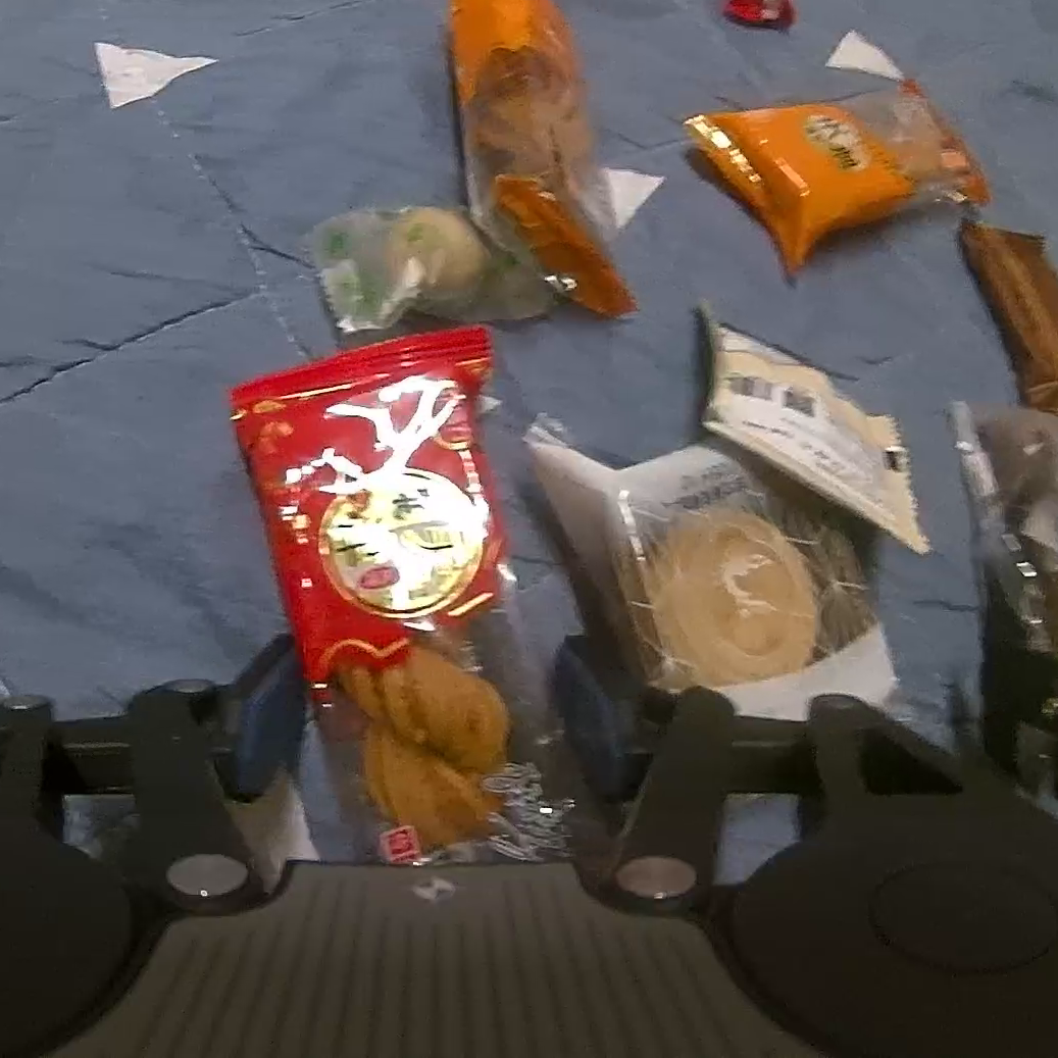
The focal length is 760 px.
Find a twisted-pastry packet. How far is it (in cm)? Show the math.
Pixel: (394, 549)
Endpoints: (292, 627), (506, 592)
Size in pixels = √((506 − 292)² + (627 − 592)²) = 217 px
Physical size ≈ 4.2 cm
Depth = focal length × physical size / size in pixels = 760 × 4.2 / 217 = 14.7 cm
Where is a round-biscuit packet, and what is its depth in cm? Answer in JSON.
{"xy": [720, 580], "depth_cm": 16.1}
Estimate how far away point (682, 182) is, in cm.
22.9
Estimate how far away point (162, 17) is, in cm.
21.8
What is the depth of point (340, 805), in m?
0.152
